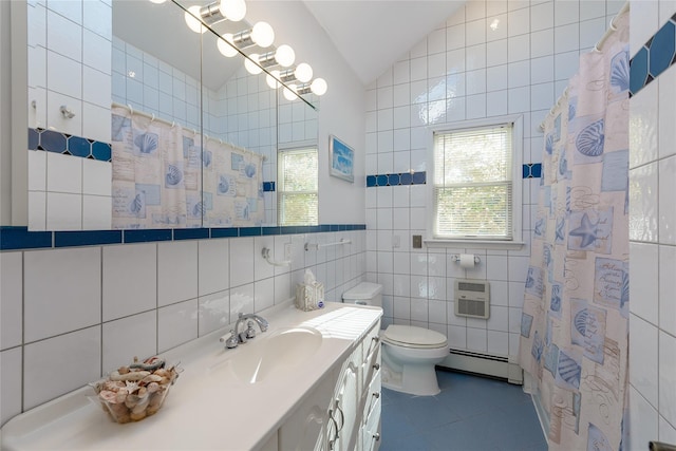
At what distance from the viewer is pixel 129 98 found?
2.81ft

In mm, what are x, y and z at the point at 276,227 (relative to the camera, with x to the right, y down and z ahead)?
(-309, 11, 1489)

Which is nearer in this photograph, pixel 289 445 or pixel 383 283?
pixel 289 445

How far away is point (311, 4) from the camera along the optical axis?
1873 millimetres

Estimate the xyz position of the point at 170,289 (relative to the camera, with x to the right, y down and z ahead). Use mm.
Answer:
(-533, 205, 949)

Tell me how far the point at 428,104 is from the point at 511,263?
149cm

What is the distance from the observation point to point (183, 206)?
3.40ft

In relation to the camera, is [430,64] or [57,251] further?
[430,64]

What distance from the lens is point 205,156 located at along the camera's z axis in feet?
3.74

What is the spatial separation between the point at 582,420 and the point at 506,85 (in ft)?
7.35

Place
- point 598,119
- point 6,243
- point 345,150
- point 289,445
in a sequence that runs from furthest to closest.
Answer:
point 345,150 → point 598,119 → point 289,445 → point 6,243

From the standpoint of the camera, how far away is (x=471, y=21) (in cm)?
244

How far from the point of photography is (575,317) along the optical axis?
1.33 m

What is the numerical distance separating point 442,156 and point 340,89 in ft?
3.38

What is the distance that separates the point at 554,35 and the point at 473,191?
4.17 ft

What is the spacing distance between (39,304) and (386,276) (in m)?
2.36

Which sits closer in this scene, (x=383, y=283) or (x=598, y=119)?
(x=598, y=119)

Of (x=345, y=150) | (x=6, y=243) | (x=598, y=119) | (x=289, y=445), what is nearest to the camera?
(x=6, y=243)

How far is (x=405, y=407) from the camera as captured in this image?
2.04 metres

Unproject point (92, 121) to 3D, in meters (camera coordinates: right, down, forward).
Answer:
(-0.63, -0.26, 0.76)

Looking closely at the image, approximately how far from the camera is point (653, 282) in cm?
64

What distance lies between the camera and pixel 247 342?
1117 millimetres

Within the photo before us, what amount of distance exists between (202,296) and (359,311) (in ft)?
2.61
